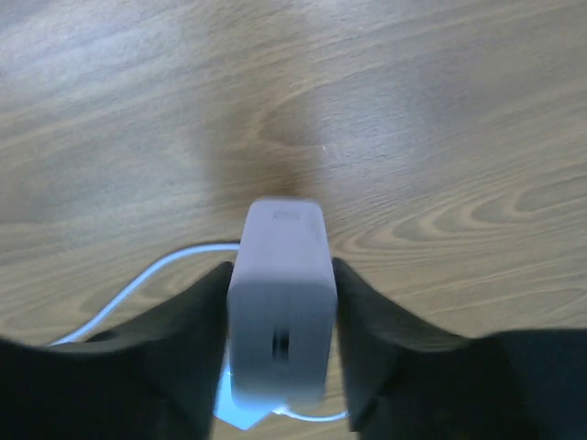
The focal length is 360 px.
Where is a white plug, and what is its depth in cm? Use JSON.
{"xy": [282, 291], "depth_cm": 10.6}
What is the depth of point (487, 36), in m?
0.147
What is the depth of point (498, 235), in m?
0.195
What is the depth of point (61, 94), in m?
0.143
